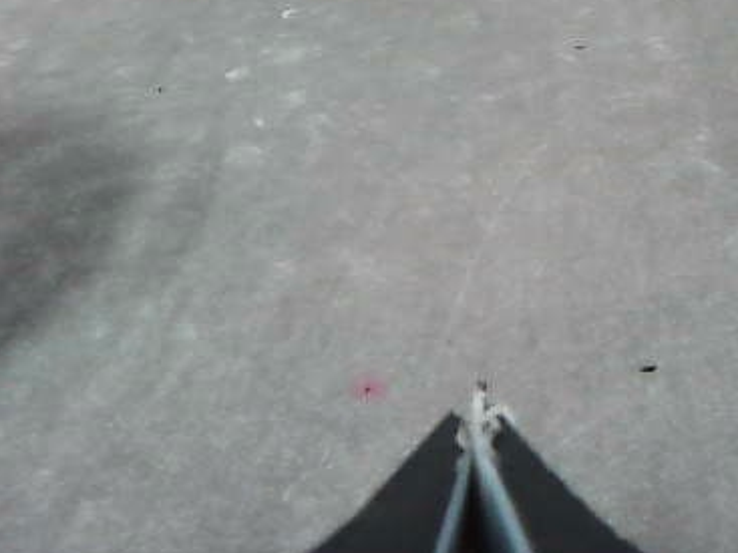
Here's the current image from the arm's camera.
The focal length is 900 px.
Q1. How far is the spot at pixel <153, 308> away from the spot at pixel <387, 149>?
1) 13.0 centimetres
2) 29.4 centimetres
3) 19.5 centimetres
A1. 1) 13.0 centimetres

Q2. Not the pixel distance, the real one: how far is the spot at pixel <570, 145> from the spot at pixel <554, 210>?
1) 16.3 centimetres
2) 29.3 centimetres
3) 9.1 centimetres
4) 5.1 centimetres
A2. 4) 5.1 centimetres

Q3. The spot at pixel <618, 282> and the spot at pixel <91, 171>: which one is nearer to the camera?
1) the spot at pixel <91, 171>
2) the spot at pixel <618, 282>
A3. 2) the spot at pixel <618, 282>

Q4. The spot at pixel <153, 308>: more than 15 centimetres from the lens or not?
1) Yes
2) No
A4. 1) Yes

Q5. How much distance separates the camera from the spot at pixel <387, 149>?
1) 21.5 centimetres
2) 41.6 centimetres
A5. 2) 41.6 centimetres

